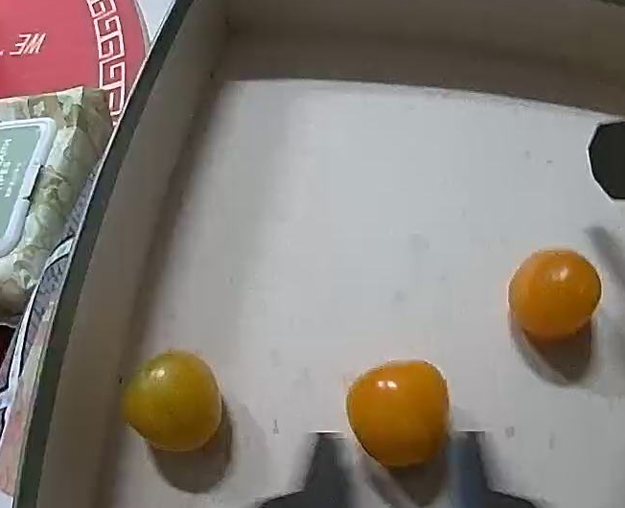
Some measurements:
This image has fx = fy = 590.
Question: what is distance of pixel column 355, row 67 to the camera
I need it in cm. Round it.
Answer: 17 centimetres

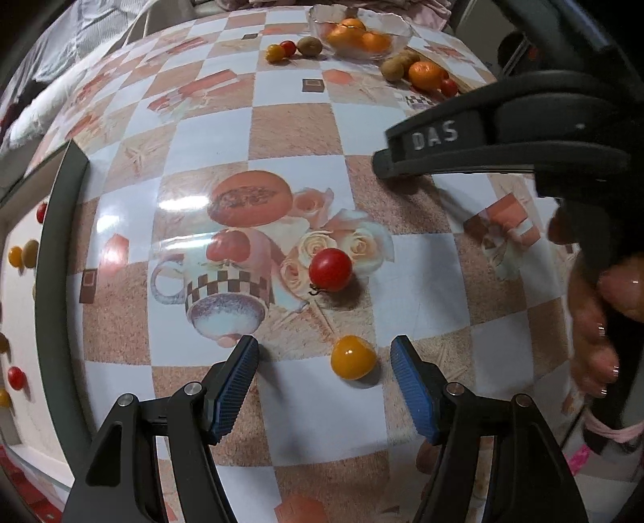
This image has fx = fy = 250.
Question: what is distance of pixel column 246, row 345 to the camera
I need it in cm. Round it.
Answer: 11 centimetres

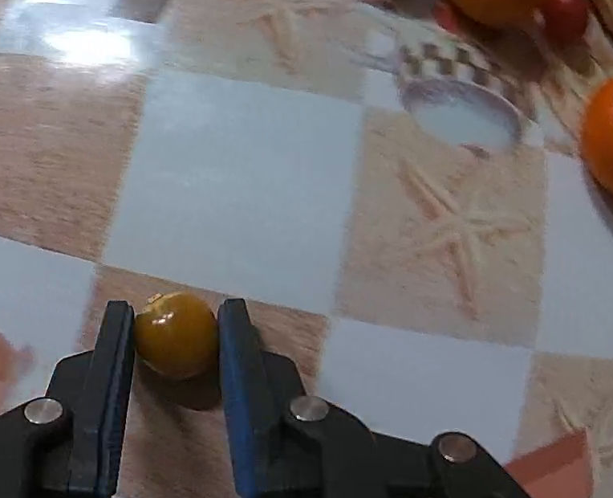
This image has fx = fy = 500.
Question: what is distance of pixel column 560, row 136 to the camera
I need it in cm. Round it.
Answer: 15 centimetres

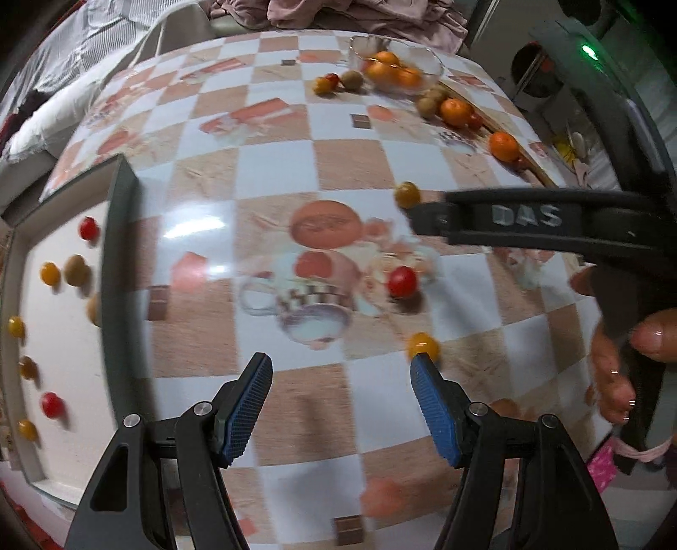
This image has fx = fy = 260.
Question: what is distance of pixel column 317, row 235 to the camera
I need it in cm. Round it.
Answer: 18 centimetres

